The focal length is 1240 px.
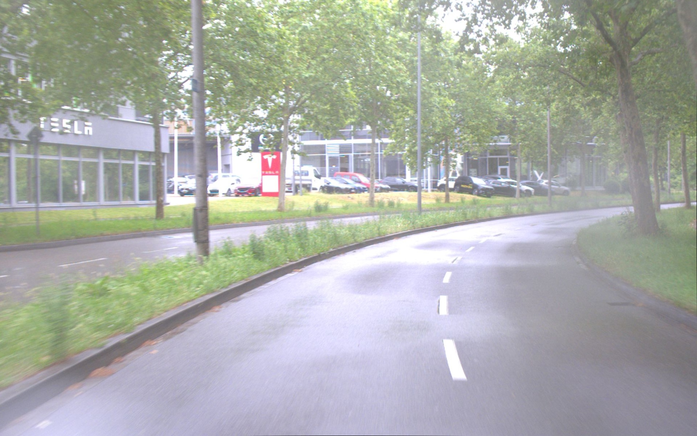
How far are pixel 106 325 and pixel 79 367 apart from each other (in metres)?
2.14

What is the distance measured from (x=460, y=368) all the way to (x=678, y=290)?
7.43 meters

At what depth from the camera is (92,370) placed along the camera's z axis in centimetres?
999

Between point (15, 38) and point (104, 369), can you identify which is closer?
point (104, 369)

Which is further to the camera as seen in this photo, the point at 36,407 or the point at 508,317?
the point at 508,317

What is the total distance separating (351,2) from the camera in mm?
60334

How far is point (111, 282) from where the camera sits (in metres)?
15.4

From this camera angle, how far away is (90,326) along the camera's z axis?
11290mm

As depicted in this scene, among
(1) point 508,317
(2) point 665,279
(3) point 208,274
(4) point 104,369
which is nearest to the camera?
(4) point 104,369

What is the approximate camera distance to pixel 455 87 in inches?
3124

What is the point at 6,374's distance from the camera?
8.54 metres

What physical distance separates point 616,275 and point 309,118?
1829 inches

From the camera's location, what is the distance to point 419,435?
7809 mm

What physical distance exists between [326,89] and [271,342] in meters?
52.4

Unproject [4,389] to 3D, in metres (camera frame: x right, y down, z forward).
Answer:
(-2.28, 1.16, 8.29)

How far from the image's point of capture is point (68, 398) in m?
8.83

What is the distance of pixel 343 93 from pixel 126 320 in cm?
5574

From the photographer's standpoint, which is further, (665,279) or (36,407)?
(665,279)

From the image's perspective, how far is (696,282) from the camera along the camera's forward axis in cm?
1753

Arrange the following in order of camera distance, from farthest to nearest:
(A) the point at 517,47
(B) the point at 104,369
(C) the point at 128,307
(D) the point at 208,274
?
1. (A) the point at 517,47
2. (D) the point at 208,274
3. (C) the point at 128,307
4. (B) the point at 104,369

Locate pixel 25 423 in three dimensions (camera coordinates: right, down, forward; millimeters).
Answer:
(-2028, 1318, 7879)

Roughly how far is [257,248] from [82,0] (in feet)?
57.1

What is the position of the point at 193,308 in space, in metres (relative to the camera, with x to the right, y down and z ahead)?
(-1.82, 1.12, 14.82)
